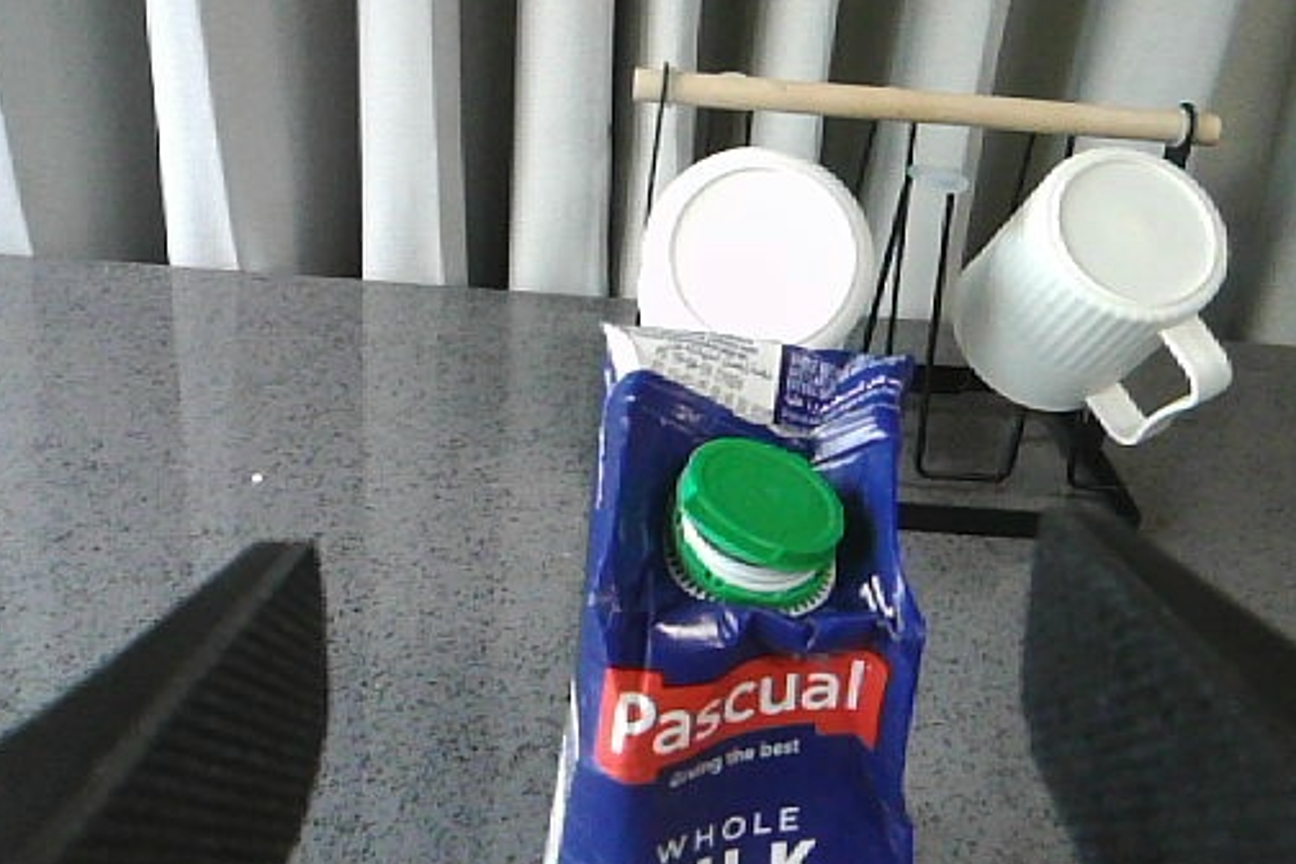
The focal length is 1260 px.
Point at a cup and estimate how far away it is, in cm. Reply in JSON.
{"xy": [1101, 268], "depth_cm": 46.4}
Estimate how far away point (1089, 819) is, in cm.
9.8
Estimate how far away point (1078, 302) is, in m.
0.463
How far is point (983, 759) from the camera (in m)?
0.428
